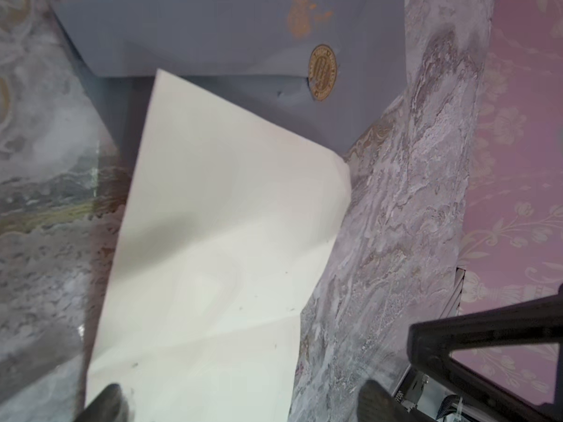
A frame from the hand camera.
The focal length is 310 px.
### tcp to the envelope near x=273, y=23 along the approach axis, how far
I'd say 96 millimetres.

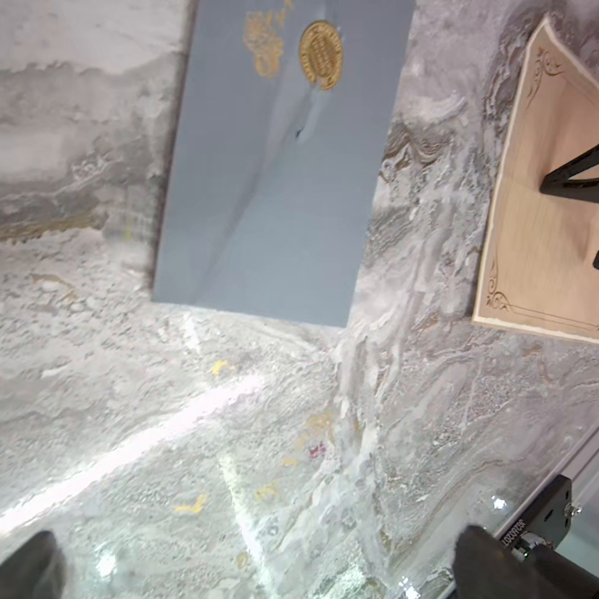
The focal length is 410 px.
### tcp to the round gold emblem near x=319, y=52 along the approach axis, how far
I'd say 150 millimetres.

